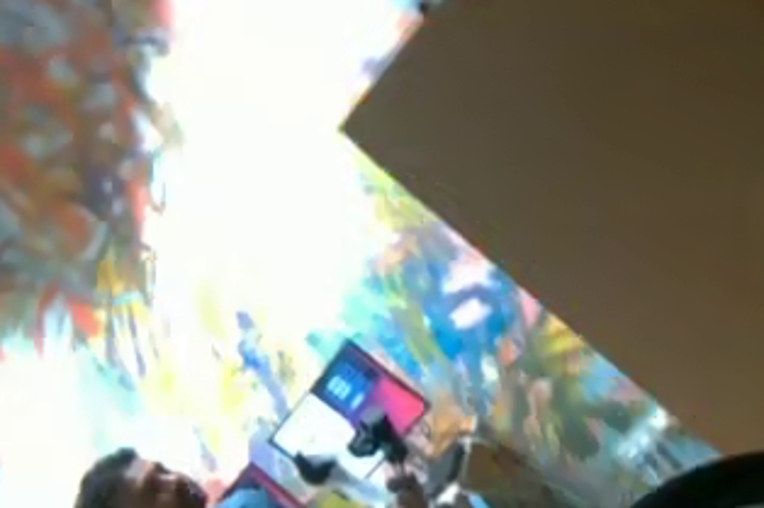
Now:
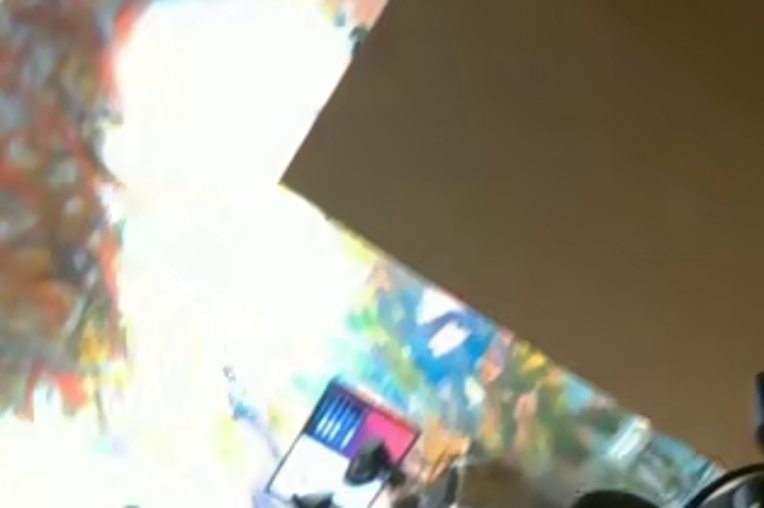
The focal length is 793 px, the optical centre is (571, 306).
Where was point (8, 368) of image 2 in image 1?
[23, 286]
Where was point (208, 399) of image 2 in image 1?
[219, 344]
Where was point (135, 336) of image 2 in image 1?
[154, 270]
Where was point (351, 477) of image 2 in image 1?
[355, 448]
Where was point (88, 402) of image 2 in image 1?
[100, 331]
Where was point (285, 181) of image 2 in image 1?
[345, 127]
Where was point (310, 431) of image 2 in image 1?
[319, 390]
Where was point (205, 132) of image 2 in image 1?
[251, 71]
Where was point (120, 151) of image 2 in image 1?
[161, 82]
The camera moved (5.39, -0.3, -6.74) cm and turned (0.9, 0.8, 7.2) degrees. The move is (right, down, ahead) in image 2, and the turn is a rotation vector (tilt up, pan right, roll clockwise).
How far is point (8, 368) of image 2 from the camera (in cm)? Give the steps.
In image 1: (23, 286)
Lens distortion: too large to triangulate
Estimated depth ≈ 257.9 cm
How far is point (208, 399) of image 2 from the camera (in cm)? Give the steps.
In image 1: (219, 344)
Lens distortion: small
Without the rotation = (219, 344) rotated by (-0.9, -0.8, -7.2) degrees = (214, 402)
Disparity in x = 214 - 208 = 6 px, too small to triangulate
Estimated depth ≈ 263.4 cm
